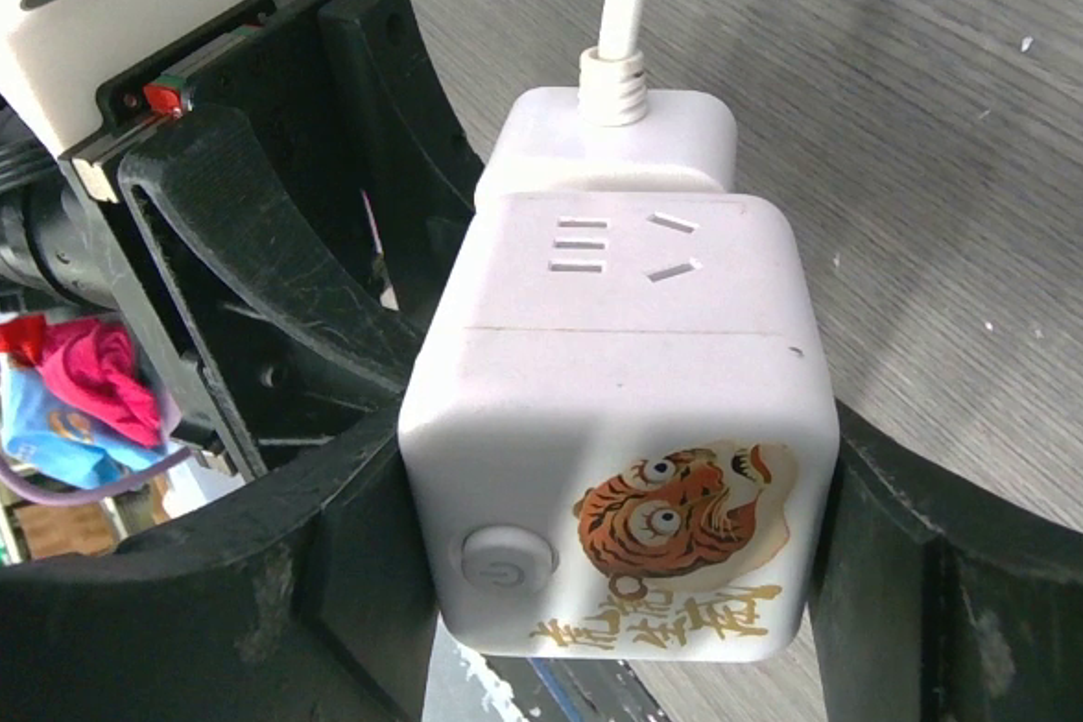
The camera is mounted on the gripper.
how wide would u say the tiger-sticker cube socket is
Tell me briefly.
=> I'd put it at 5.5 cm.
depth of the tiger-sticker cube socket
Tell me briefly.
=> Depth: 9.8 cm.
